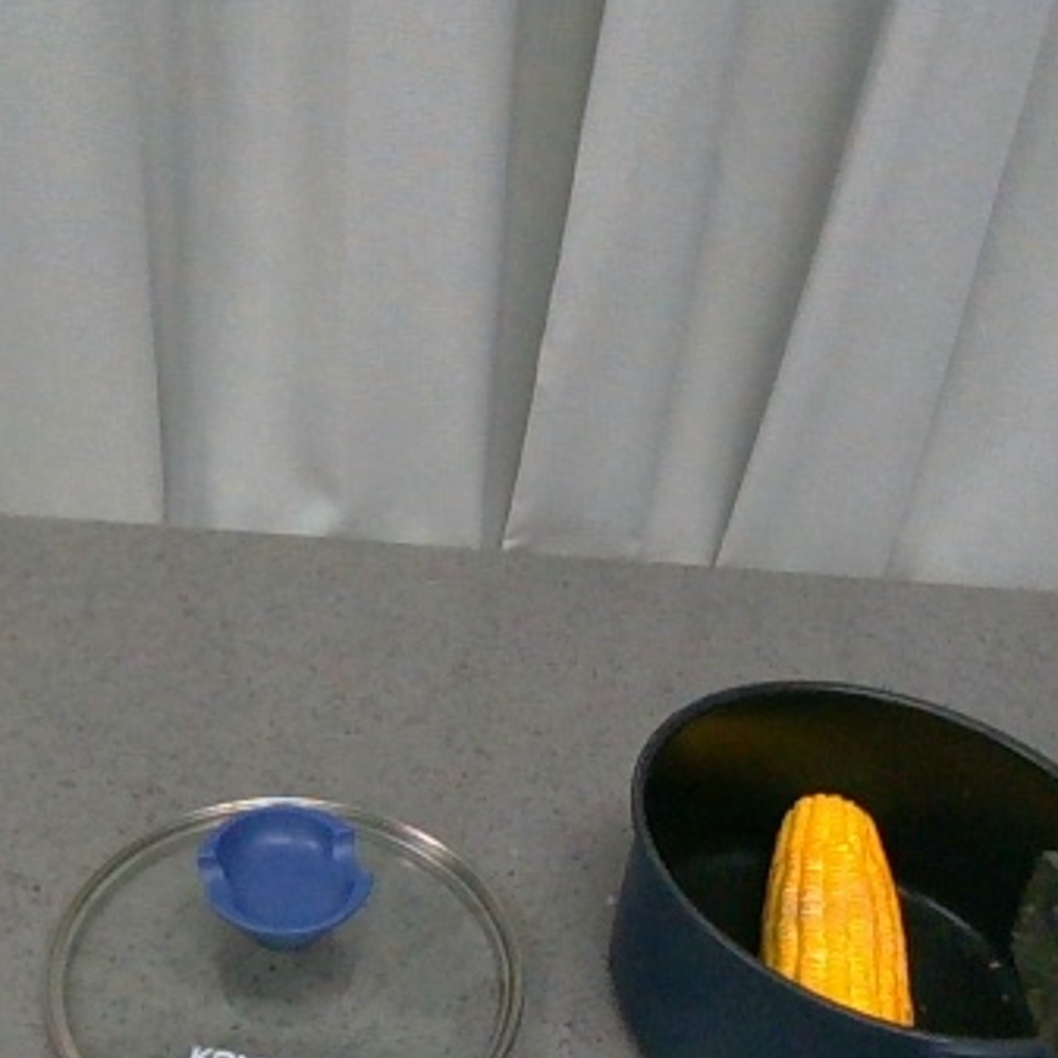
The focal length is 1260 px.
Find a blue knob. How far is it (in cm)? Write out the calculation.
Pixel: (284, 877)
Edges: (211, 904), (354, 847)
Size in pixels = sqrt((354 - 211)^2 + (904 - 847)^2) = 154 px
Actual size: about 5.4 cm
Distance from the camera = focal length * actual size / size in pixels = 1260 * 5.4 / 154 = 44.2 cm
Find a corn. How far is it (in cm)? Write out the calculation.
Pixel: (833, 902)
Edges: (765, 922), (896, 905)
Size in pixels = sqrt((896 - 765)^2 + (922 - 905)^2) = 132 px
Actual size: about 4.5 cm
Distance from the camera = focal length * actual size / size in pixels = 1260 * 4.5 / 132 = 43.0 cm
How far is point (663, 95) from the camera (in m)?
0.58
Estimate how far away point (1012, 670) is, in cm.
66.4
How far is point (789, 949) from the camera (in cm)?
41.4
